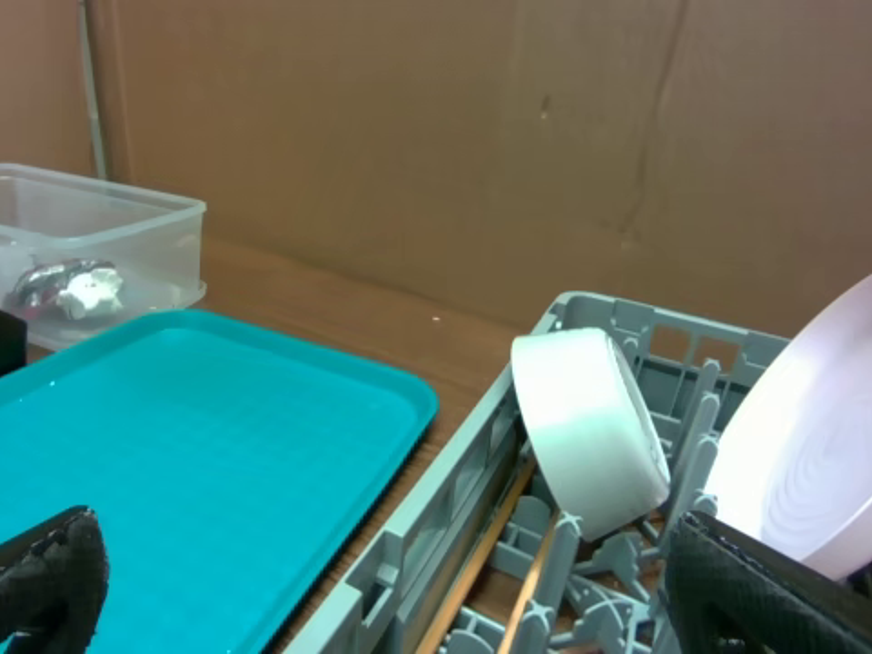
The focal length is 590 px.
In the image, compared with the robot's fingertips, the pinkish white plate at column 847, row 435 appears higher.
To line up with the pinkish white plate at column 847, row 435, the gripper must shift right.
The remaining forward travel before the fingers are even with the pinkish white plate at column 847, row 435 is 159 millimeters.
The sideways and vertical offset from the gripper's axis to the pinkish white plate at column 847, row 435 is 218 millimeters right and 91 millimeters down.
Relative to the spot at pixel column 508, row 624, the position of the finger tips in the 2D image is higher.
